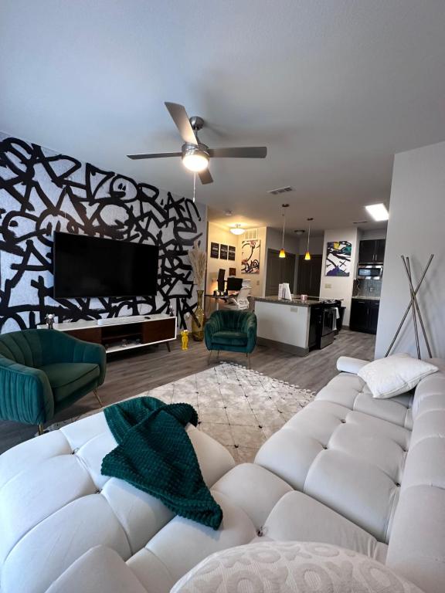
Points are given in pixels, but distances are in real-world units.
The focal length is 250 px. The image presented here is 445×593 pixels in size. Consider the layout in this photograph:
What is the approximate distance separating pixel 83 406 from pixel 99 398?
149mm

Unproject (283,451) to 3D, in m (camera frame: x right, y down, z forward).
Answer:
(0.30, 0.77, 1.26)

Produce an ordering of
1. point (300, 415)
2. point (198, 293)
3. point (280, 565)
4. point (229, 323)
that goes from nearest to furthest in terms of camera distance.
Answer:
point (280, 565) → point (300, 415) → point (229, 323) → point (198, 293)

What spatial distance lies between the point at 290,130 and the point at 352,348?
4.04m

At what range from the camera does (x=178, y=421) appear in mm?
1393

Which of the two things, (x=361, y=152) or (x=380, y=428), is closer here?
(x=380, y=428)

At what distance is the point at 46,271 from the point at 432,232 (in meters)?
4.61

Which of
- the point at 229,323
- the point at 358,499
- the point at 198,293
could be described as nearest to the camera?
the point at 358,499

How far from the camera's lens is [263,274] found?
7402 mm

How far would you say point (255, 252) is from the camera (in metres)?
7.54

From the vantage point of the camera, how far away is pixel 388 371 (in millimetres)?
1869

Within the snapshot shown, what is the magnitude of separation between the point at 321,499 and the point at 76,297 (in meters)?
3.54

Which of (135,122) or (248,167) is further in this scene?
(248,167)

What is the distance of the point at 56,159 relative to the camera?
3.26 metres

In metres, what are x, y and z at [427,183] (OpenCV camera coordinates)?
(2.23, -1.23, 2.76)

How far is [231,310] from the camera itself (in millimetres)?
4062

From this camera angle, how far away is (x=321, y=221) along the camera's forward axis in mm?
6266

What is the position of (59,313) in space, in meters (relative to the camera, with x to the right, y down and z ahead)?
(-2.20, 0.22, 3.43)

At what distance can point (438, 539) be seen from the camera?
25.0 inches

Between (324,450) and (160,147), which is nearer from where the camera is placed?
(324,450)

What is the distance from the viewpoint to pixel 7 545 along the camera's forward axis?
0.80 meters

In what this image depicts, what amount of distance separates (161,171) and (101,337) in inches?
99.3

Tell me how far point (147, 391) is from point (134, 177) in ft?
10.6
